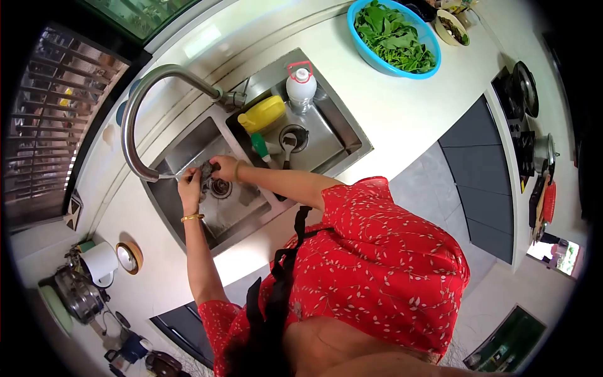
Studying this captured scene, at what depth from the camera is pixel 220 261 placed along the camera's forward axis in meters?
0.57

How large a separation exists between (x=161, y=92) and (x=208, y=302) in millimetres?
546

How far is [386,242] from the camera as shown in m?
0.17

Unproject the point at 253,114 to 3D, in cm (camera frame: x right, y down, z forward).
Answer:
(-13.4, -18.3, 53.0)

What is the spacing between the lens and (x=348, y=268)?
0.17 meters

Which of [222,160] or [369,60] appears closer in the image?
[222,160]

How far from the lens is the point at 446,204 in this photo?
136.2cm

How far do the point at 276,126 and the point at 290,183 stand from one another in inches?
17.21

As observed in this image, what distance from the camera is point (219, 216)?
0.78 metres

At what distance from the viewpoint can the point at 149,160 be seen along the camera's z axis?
0.54m

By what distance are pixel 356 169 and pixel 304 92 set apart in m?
0.27

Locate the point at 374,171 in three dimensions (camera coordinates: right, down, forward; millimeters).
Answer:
(229, -16, 569)

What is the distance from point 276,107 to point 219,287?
1.620 feet

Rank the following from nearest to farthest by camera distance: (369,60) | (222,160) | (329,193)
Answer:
(329,193), (222,160), (369,60)

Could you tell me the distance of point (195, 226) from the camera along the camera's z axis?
1.223 ft

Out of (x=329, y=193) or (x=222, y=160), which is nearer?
(x=329, y=193)

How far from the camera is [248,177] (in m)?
0.41

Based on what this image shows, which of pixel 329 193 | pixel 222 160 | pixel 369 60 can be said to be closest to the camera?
pixel 329 193

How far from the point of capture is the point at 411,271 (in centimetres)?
12.2

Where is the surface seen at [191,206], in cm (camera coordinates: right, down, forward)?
(-24.2, 6.5, 38.2)

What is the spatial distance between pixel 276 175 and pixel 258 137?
0.19 m

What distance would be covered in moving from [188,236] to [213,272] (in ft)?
0.30
